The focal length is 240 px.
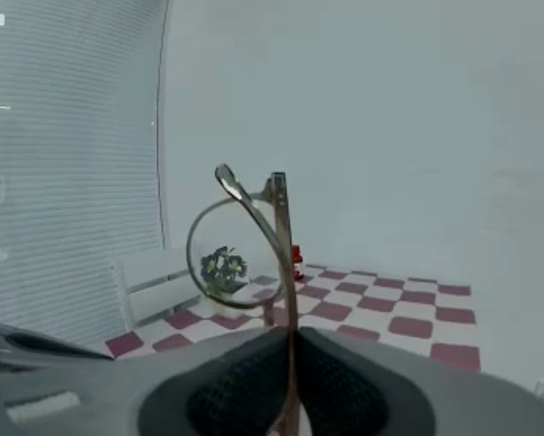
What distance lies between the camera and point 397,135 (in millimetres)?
598

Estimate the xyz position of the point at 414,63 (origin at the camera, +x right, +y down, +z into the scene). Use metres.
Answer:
(0.399, -0.444, 0.528)

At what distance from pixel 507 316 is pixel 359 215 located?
0.536 metres

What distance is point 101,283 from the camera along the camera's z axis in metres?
0.745

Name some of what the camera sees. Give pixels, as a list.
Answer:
- glasses (242, 256)

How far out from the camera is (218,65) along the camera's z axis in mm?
1003

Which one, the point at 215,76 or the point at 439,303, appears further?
the point at 215,76

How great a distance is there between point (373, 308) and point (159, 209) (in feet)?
2.744

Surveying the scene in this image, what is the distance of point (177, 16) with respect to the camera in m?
0.852

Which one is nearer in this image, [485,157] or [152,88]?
[485,157]

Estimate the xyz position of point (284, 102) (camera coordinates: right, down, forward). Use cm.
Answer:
(4.1, -42.8, 82.3)

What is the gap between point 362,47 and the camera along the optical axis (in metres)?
0.611

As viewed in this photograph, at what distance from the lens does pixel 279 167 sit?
87.6 cm

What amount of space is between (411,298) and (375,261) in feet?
0.656

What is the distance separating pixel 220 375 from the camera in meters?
0.067

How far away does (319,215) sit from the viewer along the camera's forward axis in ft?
2.623

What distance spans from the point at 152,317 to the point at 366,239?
0.868m

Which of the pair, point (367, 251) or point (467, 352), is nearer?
point (467, 352)
